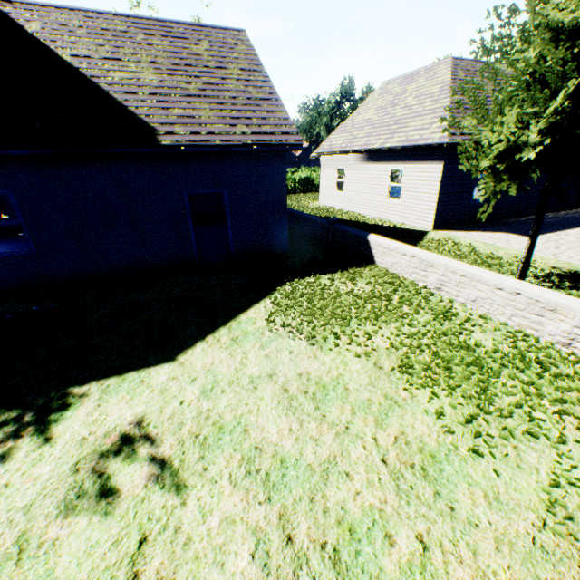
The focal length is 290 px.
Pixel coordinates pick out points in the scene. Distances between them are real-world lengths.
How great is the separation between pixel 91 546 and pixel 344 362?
351 cm

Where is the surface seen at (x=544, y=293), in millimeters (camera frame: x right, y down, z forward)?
(4287, 53, 4891)

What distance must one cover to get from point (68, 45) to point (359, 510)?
43.3ft

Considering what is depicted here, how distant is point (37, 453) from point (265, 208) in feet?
26.0

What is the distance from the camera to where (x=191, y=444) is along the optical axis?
3363 mm

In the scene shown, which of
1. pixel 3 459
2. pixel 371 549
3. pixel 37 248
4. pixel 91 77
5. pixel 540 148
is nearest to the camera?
pixel 371 549

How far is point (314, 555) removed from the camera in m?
2.39

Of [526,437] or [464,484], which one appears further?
[526,437]

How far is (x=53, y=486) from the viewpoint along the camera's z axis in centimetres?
297

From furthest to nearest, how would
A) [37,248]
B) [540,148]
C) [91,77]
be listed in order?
[91,77] > [37,248] > [540,148]

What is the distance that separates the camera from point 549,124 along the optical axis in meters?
5.16

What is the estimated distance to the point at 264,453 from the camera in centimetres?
323

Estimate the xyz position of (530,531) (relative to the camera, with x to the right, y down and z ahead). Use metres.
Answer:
(2.07, 2.08, 2.49)

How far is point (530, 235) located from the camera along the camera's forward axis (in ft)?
21.9

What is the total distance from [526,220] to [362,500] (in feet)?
54.4

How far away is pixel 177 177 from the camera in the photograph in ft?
26.8

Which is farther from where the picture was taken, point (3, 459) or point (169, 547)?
point (3, 459)

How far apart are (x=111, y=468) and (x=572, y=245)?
46.6 feet

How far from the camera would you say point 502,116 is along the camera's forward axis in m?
5.95

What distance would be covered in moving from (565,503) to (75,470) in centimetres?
482

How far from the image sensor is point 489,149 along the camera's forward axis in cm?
605

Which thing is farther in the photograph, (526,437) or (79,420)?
(79,420)

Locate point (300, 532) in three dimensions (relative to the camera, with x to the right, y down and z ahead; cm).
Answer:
(9, 212, 254)
